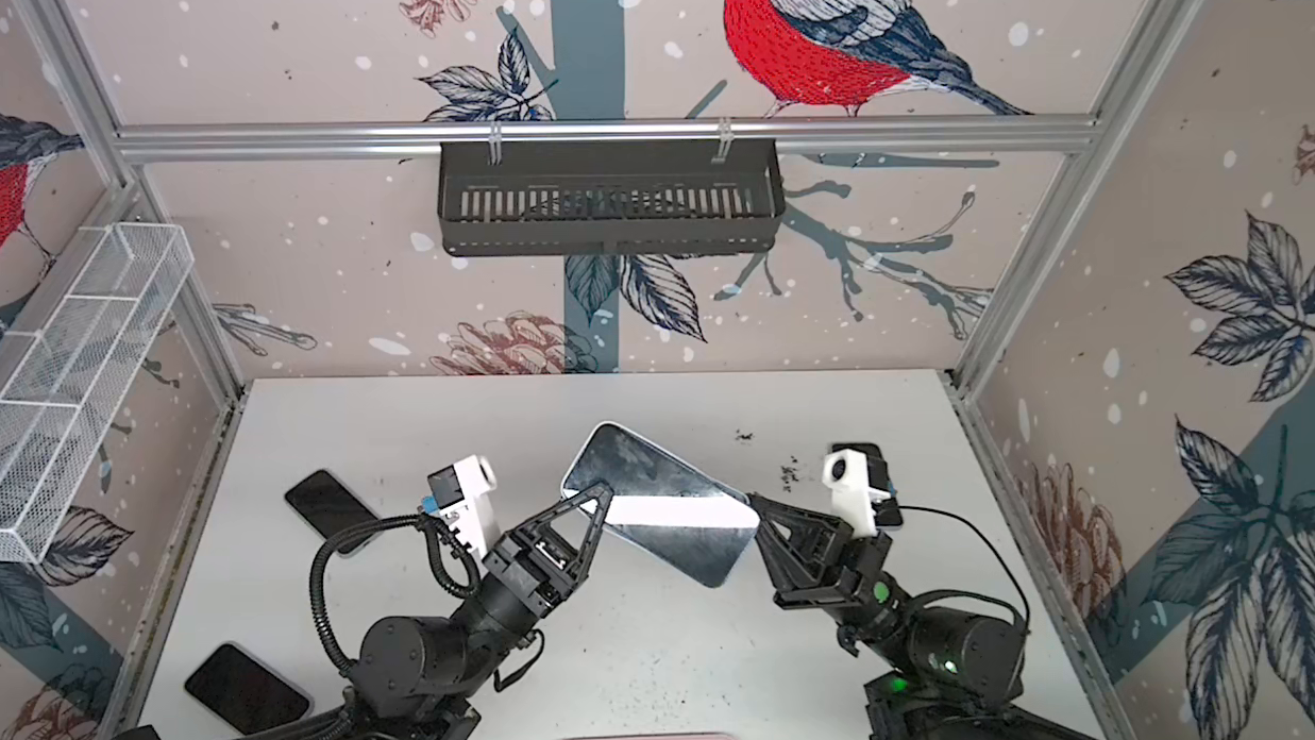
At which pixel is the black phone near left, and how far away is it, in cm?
(221, 674), 93.2 cm
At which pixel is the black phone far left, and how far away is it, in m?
(322, 500), 1.072 m
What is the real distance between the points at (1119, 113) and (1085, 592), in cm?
59.5
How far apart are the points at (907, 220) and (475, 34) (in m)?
0.637
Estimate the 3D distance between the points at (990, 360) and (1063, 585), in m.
0.368
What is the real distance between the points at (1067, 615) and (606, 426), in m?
0.802
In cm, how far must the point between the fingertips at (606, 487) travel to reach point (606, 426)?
4.8
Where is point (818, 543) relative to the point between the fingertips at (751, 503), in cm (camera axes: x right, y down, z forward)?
5.5, 3.3, 0.1
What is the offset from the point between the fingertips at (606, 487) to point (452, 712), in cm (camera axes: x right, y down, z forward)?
-12.2, 17.8, 0.0
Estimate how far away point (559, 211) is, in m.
1.091
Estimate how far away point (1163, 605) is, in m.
0.869
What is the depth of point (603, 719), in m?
0.888
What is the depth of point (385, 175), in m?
1.038
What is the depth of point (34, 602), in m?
0.838
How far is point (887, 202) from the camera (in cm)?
106.2
